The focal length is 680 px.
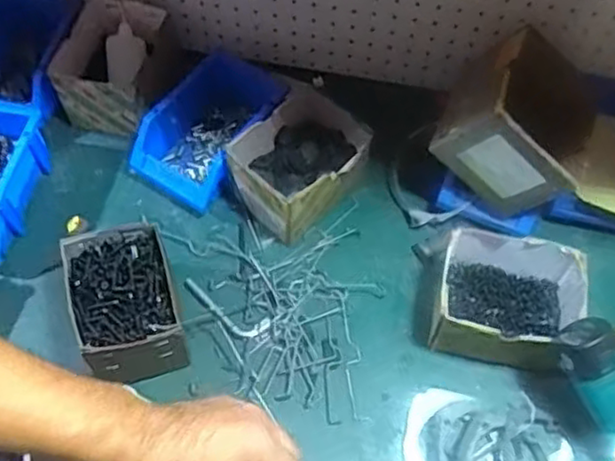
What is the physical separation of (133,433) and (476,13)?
62.3 cm

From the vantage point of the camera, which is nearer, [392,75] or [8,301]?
[8,301]

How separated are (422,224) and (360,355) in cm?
18.2

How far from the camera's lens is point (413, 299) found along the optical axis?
791 millimetres

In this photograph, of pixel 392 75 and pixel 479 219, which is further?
pixel 392 75

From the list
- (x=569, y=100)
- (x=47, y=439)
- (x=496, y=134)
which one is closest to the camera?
(x=47, y=439)

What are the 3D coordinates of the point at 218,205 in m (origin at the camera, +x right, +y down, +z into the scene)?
(-0.110, -0.031, 0.852)

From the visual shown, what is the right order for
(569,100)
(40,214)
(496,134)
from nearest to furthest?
(496,134)
(569,100)
(40,214)

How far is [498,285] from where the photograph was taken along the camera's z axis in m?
0.771

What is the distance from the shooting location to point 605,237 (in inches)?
32.14

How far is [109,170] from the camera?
875 mm

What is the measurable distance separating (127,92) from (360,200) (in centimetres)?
31.3

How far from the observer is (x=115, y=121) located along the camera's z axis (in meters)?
0.866

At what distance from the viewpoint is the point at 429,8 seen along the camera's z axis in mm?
825

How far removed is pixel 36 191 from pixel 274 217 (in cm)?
30.6

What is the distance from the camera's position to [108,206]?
2.784 feet

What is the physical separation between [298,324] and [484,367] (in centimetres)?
21.2

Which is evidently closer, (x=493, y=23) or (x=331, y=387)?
(x=331, y=387)

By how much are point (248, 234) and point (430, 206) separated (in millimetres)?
223

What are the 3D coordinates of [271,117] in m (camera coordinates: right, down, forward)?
(-0.043, -0.133, 0.807)

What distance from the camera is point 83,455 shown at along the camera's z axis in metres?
0.435

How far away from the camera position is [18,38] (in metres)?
0.966

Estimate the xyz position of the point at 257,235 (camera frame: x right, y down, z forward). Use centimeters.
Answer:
(-6.0, 0.6, 83.4)
